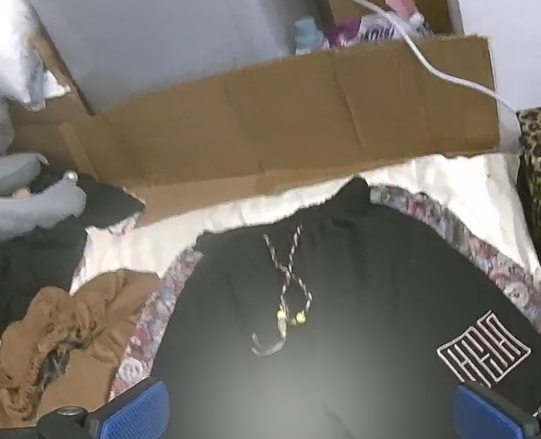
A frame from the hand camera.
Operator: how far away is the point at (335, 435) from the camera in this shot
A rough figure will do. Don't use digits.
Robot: four hundred sixty-four millimetres
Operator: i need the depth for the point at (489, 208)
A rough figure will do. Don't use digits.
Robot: six hundred twenty-eight millimetres
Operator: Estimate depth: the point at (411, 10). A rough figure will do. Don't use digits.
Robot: seven hundred forty-nine millimetres
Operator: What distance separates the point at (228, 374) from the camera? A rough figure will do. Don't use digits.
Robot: five hundred eighty-three millimetres
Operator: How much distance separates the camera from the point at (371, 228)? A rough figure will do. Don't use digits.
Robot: six hundred sixty-eight millimetres
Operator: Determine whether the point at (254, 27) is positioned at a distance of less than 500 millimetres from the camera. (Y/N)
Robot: N
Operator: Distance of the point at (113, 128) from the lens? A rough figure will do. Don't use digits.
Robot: nine hundred seventy-one millimetres
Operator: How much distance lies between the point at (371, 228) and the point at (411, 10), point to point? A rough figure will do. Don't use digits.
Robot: four hundred four millimetres
